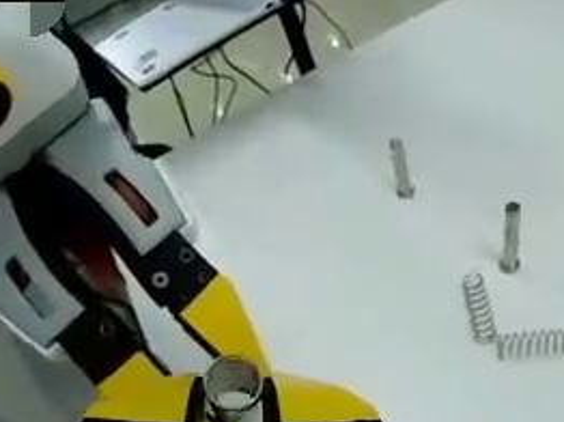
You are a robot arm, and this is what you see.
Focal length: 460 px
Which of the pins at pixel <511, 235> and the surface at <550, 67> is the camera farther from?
surface at <550, 67>
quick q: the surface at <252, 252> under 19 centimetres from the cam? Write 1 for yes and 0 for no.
0
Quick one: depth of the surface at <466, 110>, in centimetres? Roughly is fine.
48
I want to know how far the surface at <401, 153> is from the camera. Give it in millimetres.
379
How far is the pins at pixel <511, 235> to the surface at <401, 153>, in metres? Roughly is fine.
0.13
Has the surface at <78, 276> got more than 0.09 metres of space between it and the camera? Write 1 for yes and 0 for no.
1
